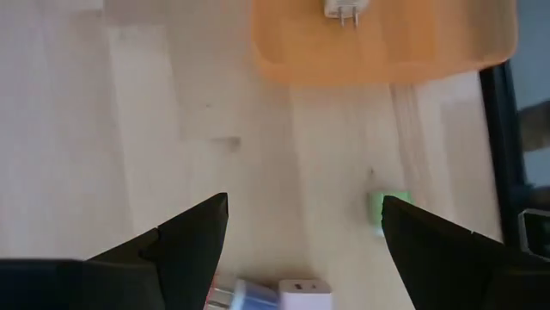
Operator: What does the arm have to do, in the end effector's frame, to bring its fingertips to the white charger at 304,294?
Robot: right: 10 mm; down: 116 mm; forward: 69 mm
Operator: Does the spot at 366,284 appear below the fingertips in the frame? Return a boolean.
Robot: true
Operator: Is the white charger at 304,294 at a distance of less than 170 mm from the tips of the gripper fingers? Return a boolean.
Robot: true
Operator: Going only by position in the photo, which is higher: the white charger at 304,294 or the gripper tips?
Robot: the gripper tips
